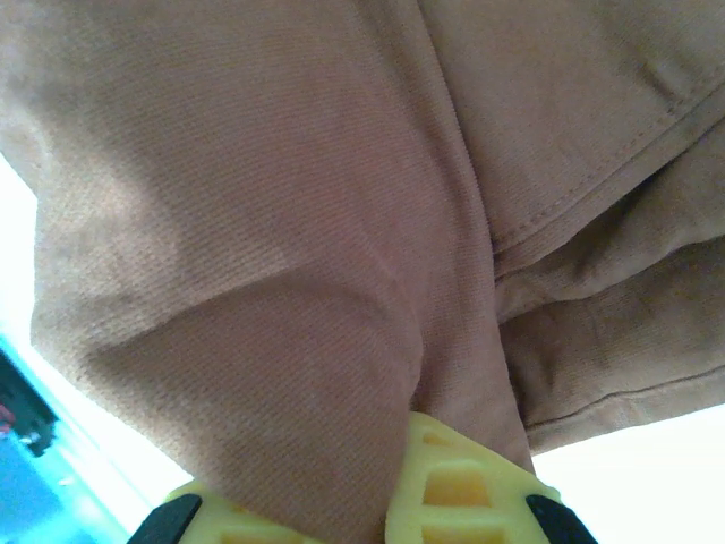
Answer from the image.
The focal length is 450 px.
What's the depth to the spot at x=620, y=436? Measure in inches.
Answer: 5.3 inches
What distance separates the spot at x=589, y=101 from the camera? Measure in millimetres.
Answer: 97 millimetres
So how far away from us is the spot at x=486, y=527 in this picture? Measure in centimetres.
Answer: 6.2 centimetres
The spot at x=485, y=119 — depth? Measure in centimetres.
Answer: 9.8 centimetres
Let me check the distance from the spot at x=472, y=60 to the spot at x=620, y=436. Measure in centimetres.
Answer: 11.7 centimetres
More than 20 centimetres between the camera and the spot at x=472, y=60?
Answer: No
